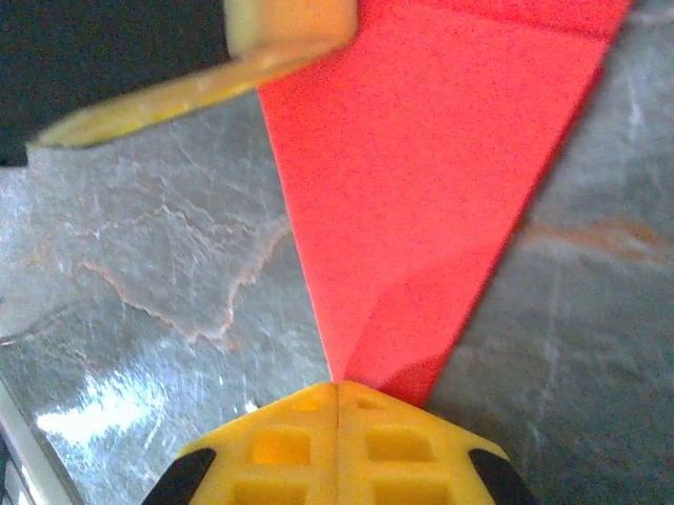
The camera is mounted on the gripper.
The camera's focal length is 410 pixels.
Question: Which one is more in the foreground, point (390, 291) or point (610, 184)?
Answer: point (610, 184)

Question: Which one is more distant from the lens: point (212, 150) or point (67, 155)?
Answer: Point (67, 155), I'd say.

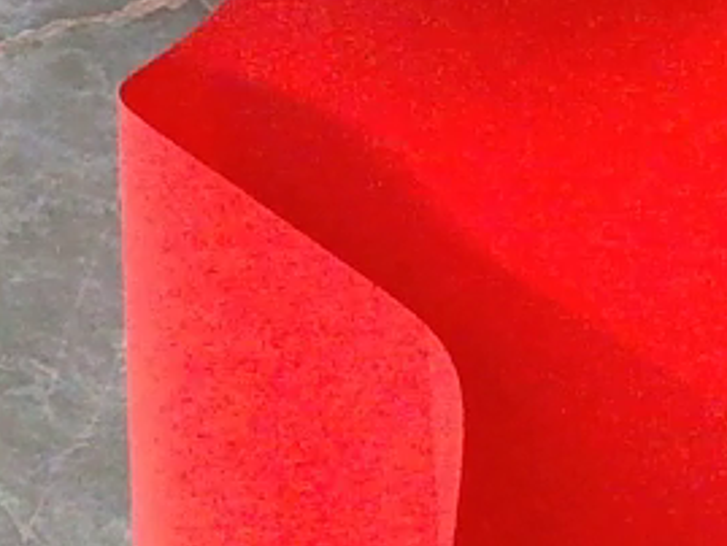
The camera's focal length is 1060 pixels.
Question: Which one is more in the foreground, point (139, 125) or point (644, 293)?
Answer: point (644, 293)

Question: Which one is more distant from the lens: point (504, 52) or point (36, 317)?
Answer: Point (36, 317), I'd say.

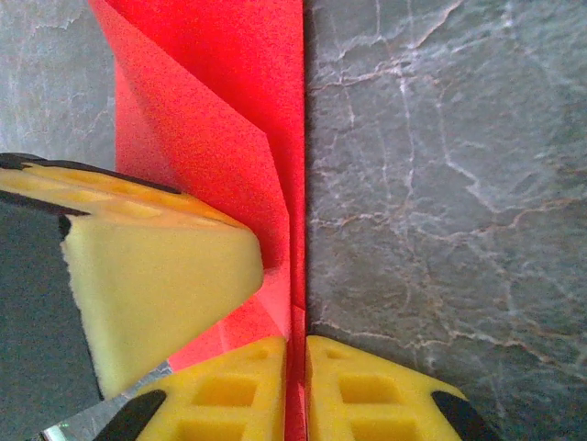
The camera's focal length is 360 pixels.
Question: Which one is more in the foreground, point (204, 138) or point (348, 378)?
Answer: point (348, 378)

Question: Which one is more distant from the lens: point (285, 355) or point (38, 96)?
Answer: Point (38, 96), I'd say.

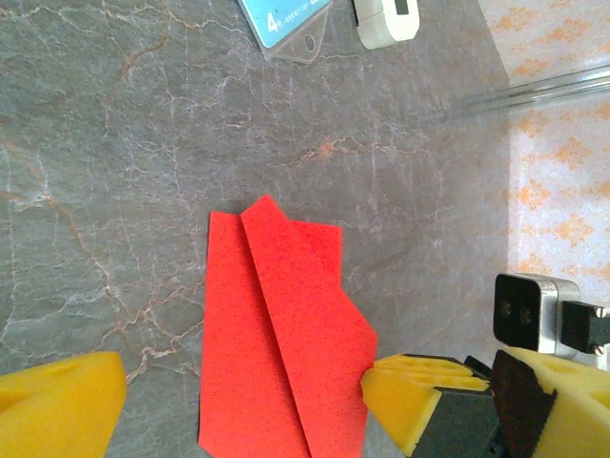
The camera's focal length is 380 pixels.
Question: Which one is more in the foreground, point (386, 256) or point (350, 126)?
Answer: point (350, 126)

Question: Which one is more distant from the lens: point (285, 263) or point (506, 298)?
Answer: Point (506, 298), I'd say.

